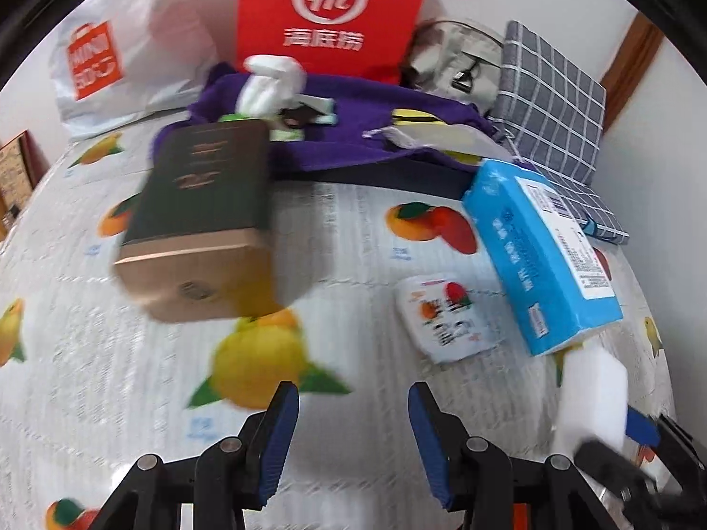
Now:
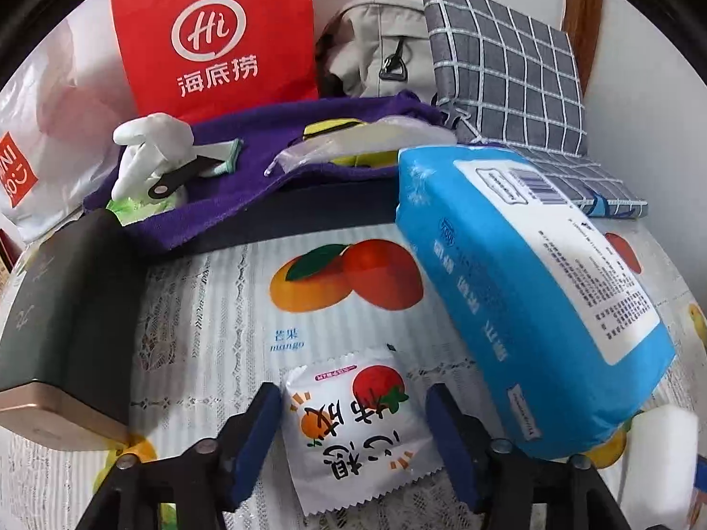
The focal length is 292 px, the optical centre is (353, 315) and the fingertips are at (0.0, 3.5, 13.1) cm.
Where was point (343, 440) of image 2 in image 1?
[444, 321]
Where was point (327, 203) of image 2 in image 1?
[426, 175]
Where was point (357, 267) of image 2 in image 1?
[440, 222]
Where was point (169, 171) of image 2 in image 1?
[287, 108]
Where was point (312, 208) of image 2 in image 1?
[416, 175]
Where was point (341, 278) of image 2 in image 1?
[431, 226]
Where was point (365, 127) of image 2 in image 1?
[448, 127]
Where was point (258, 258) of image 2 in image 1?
[372, 197]
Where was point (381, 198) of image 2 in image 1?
[458, 182]
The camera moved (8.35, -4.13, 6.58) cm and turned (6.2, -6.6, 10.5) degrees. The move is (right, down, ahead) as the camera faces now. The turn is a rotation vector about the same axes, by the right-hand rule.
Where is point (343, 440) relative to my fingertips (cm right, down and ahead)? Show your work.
Same point in image 1: (444, 321)
Lens distortion: small
Corrected for the turn = (444, 321) rotated by (-6.2, 6.6, -10.5) degrees = (485, 333)
Shift in x = 485 − 343 = 142 px
Pixels from centre = 485 − 353 = 132 px
Depth = (focal length × move right − pixels from centre × move ahead) ÷ shift = (292 × 8.35 − 132 × 6.58) ÷ 142 = (2438.2 − 868.56) ÷ 142 = 1569.64 ÷ 142 = 11.1 cm
Right of the camera ≈ -0.4 cm
Down from the camera ≈ 5.1 cm
Offset = (right, down, depth) − fingertips = (-0.4, 5.1, 11.1) − (0.0, 3.5, 13.1) = (-0.4, 1.6, -2.0) cm
Between the fingers? maybe
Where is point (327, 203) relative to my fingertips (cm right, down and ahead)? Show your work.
Same point in image 1: (426, 175)
Lens distortion: too large to triangulate
Depth by eye ≈ 16.3 cm
Right of the camera ≈ -1.5 cm
Down from the camera ≈ -6.6 cm
Offset = (right, down, depth) − fingertips = (-1.5, -6.6, 16.3) − (0.0, 3.5, 13.1) = (-1.5, -10.1, 3.2) cm
Between the fingers? no
